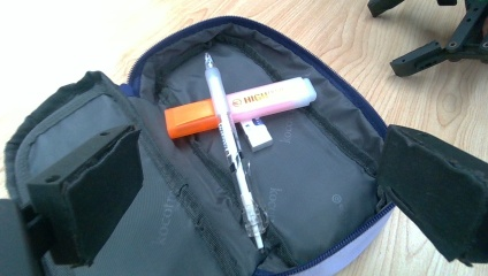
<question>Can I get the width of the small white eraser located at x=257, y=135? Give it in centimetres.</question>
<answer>1.7</answer>
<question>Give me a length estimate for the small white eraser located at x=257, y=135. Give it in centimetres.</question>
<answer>2.4</answer>
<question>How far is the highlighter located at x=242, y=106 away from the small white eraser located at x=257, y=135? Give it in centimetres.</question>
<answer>2.5</answer>
